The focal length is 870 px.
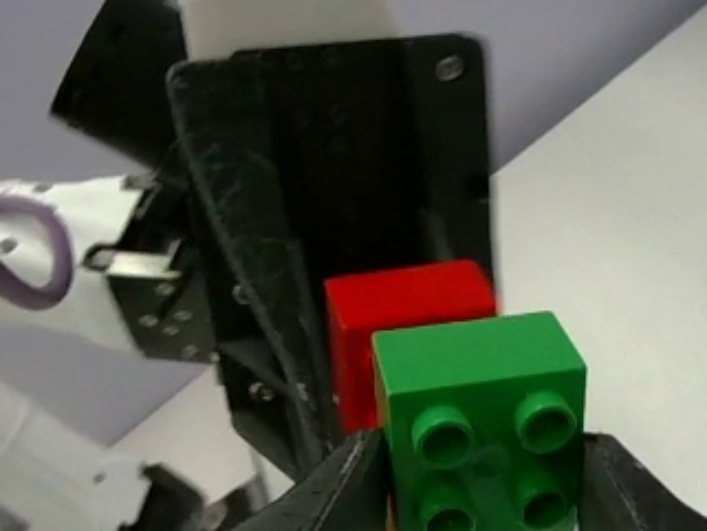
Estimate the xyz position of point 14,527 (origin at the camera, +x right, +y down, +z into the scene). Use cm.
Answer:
(-33.5, 26.2, 90.0)

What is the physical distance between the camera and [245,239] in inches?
8.54

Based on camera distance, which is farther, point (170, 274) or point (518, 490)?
point (170, 274)

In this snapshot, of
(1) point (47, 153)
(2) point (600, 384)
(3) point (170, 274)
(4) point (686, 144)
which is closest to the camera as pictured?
(3) point (170, 274)

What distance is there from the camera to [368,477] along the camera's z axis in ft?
0.407

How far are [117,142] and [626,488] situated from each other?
24.5 cm

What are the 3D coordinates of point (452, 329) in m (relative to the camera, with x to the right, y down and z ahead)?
(0.017, 0.011, 0.144)

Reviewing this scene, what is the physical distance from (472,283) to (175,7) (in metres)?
0.179

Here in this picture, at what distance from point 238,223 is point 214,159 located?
0.017 m

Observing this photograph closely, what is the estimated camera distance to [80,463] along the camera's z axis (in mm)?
567

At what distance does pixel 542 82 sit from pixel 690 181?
0.233 metres

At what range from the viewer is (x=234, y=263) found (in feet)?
0.710

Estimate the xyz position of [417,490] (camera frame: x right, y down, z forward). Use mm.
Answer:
(10, 35, 135)

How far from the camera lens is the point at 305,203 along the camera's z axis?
0.242 m

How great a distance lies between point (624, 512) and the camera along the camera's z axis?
0.319ft

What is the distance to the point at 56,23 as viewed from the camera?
28.53 inches

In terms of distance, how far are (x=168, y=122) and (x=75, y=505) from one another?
13.52 inches

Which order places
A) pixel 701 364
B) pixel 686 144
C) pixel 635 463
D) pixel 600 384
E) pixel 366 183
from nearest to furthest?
pixel 635 463
pixel 366 183
pixel 701 364
pixel 600 384
pixel 686 144

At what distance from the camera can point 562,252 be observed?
0.724m

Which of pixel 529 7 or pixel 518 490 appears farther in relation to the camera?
pixel 529 7

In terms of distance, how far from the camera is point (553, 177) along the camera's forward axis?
2.618 feet

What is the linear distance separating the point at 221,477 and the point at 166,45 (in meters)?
0.570

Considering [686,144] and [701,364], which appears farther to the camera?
[686,144]
